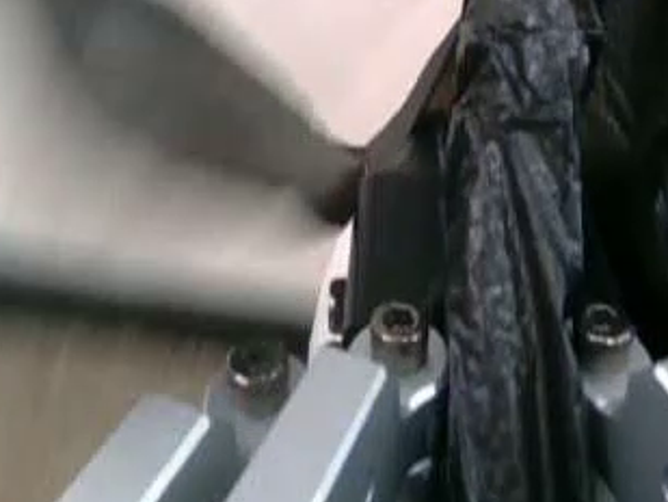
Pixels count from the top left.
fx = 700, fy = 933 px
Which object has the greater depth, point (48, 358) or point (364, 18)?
Point (48, 358)

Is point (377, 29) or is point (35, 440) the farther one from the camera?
Point (35, 440)

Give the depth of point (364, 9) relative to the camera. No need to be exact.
41 cm

